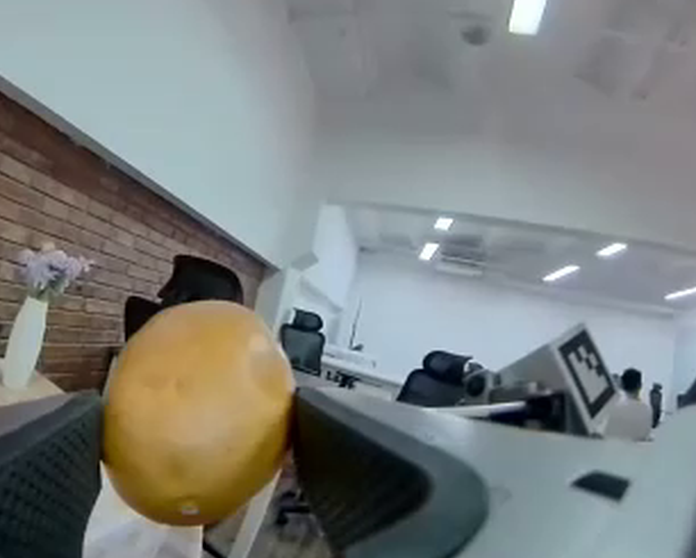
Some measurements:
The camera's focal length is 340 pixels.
> What depth would a depth sensor at the camera report for the fruit? Answer in inches. Leave out the unit.
3.4
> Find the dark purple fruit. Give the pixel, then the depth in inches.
Not in frame
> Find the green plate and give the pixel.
Not in frame
> How far apart are the spot at (305, 534) and the spot at (153, 185) in real space, point to point? Answer in inches. Leave out the unit.
77.4
